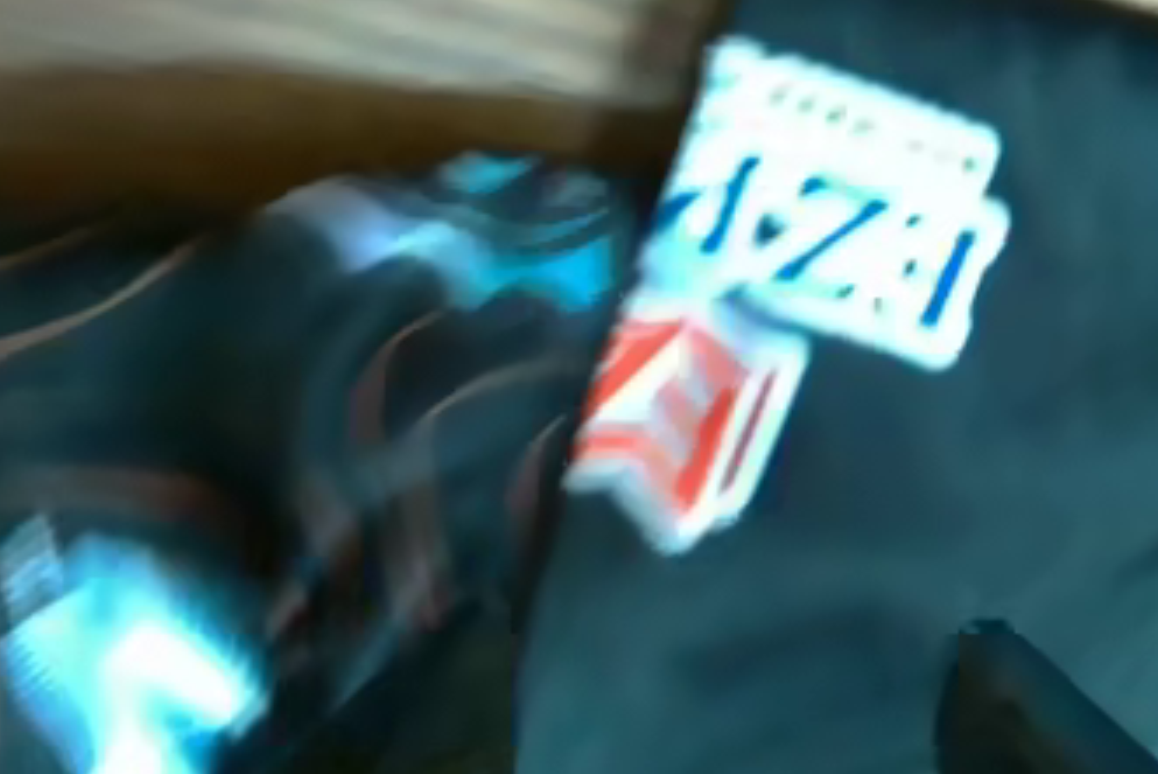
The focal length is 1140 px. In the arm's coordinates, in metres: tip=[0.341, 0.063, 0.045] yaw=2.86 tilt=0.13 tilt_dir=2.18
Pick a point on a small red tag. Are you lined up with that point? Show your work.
Small red tag: pixel (683, 415)
Spot straight below the gripper: (696, 370)
Gap right in the image ≈ -0.001 m
Gap up in the image ≈ -0.007 m
Image right, in the arm's axes = (cos(yaw), sin(yaw)) = (cos(2.86), sin(2.86)) = (-0.961, 0.278)
Image up, in the arm's axes = (-sin(yaw), cos(yaw)) = (-0.278, -0.961)
Move = gap right × image right + gap up × image up = -0.001 × (-0.961, 0.278) + (-0.007) × (-0.278, -0.961) = (0.003, 0.006) m
New position = tip + move = (0.341, 0.063) + (0.003, 0.006) = (0.344, 0.069) m
Length of the move = √(0.003² + 0.006²) = 0.007 m
Lined up (within 0.02 m)? 0.007 < 0.02, so yes
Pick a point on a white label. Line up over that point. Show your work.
White label: pixel (841, 204)
Spot straight below the gripper: (696, 370)
Gap right in the image ≈ 0.016 m
Gap up in the image ≈ 0.019 m
Image right, in the arm's axes = (cos(yaw), sin(yaw)) = (cos(2.86), sin(2.86)) = (-0.961, 0.278)
Image up, in the arm's axes = (-sin(yaw), cos(yaw)) = (-0.278, -0.961)
Move = gap right × image right + gap up × image up = 0.016 × (-0.961, 0.278) + 0.019 × (-0.278, -0.961) = (-0.021, -0.014) m
New position = tip + move = (0.341, 0.063) + (-0.021, -0.014) = (0.320, 0.049) m
Length of the move = √((-0.021)² + (-0.014)²) = 0.025 m
Already lined up (within 0.02 m)? 0.025 ≥ 0.02, so no
